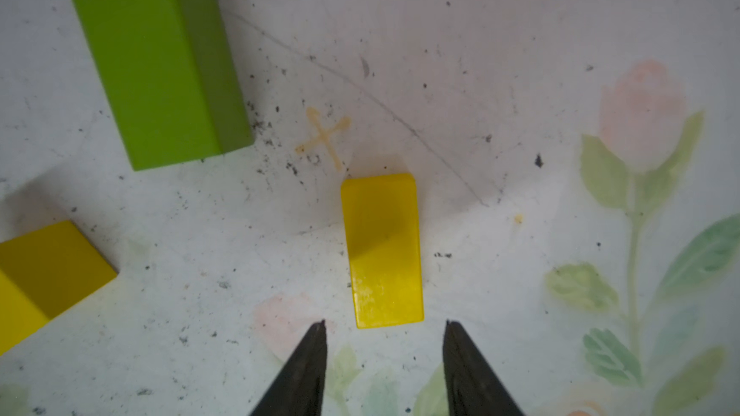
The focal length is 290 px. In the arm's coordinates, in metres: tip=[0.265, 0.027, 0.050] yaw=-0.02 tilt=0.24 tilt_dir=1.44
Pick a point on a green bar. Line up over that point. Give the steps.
Green bar: at (153, 51)
Spot straight below the gripper: (380, 290)
Error right in the image ~ -0.069 m
Error up in the image ~ 0.085 m
Image right, in the arm's axes = (cos(yaw), sin(yaw)) = (cos(-0.02), sin(-0.02)) = (1.000, -0.020)
Image up, in the arm's axes = (-sin(yaw), cos(yaw)) = (0.020, 1.000)
Move = error right * image right + error up * image up = -0.069 * (1.000, -0.020) + 0.085 * (0.020, 1.000) = (-0.067, 0.086) m
New position = tip + move = (0.265, 0.027) + (-0.067, 0.086) = (0.198, 0.113) m
Distance to move = sqrt((-0.067)**2 + 0.086**2) = 0.109 m
Lined up to begin with (within 0.02 m)? 0.109 >= 0.02, so no
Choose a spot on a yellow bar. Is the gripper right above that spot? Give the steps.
Yellow bar: at (383, 250)
Spot straight below the gripper: (380, 290)
Error right in the image ~ 0.001 m
Error up in the image ~ 0.016 m
Image right, in the arm's axes = (cos(yaw), sin(yaw)) = (cos(-0.02), sin(-0.02)) = (1.000, -0.020)
Image up, in the arm's axes = (-sin(yaw), cos(yaw)) = (0.020, 1.000)
Move = error right * image right + error up * image up = 0.001 * (1.000, -0.020) + 0.016 * (0.020, 1.000) = (0.001, 0.016) m
New position = tip + move = (0.265, 0.027) + (0.001, 0.016) = (0.266, 0.043) m
Distance to move = sqrt(0.001**2 + 0.016**2) = 0.016 m
Lined up (within 0.02 m)? 0.016 < 0.02, so yes
